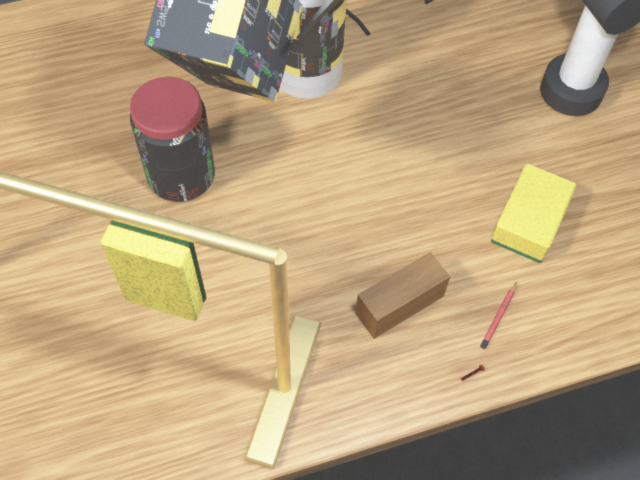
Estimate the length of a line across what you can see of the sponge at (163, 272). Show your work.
Physical size ≈ 8.2 cm
Edges: (106, 255), (203, 284)
Apparent size = √((203 − 106)² + (284 − 255)²) = 101 px
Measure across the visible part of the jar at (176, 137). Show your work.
Physical size ≈ 7.5 cm
Edges: (138, 149), (208, 129)
Apparent size = √((208 − 138)² + (149 − 129)²) = 73 px
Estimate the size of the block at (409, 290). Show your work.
Physical size ≈ 10.2 cm
Edges: (360, 320), (444, 269)
Apparent size = √((444 − 360)² + (320 − 269)²) = 98 px
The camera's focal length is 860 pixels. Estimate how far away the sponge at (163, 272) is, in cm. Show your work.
Depth = focal length × physical size / apparent size = 860 × 8.2 / 101 = 69.8 cm
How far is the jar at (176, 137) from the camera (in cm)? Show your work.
Depth = focal length × physical size / apparent size = 860 × 7.5 / 73 = 88.4 cm
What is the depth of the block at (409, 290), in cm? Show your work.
Depth = focal length × physical size / apparent size = 860 × 10.2 / 98 = 89.5 cm
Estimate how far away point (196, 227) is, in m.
0.625
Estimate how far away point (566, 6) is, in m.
1.142
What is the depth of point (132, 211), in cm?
63.0
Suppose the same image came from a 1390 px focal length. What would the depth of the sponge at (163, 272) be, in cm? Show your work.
Depth = focal length × physical size / apparent size = 1390 × 8.2 / 101 = 112.9 cm
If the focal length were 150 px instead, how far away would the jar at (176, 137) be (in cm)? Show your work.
Depth = focal length × physical size / apparent size = 150 × 7.5 / 73 = 15.4 cm
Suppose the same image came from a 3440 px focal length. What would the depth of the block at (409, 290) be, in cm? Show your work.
Depth = focal length × physical size / apparent size = 3440 × 10.2 / 98 = 358.0 cm
